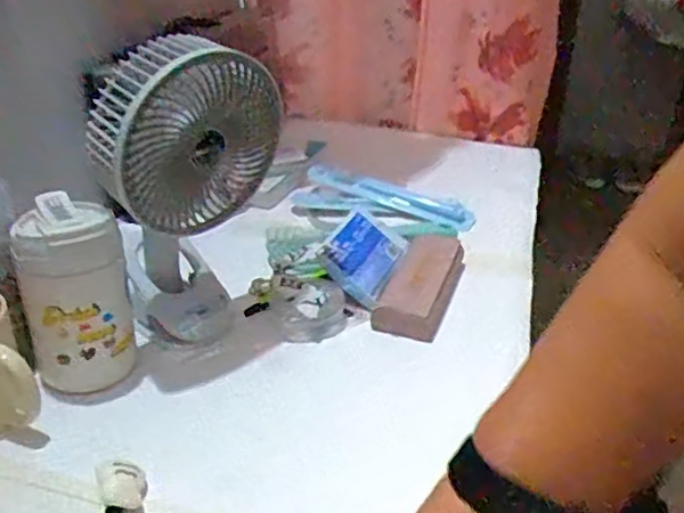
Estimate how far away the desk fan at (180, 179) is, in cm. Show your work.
Edges: (182, 33), (182, 345)
Physical size ~ 29.5 cm
Size in the image = 345 - 33 = 312 px
Focal length ~ 680 px
Depth = focal length * physical size / size in the image = 680 * 29.5 / 312 = 64.3 cm
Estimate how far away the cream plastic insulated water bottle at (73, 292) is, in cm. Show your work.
Edges: (57, 191), (86, 394)
Physical size ~ 17.8 cm
Size in the image = sqrt((86 - 57)**2 + (394 - 191)**2) = 205 px
Depth = focal length * physical size / size in the image = 680 * 17.8 / 205 = 59.0 cm
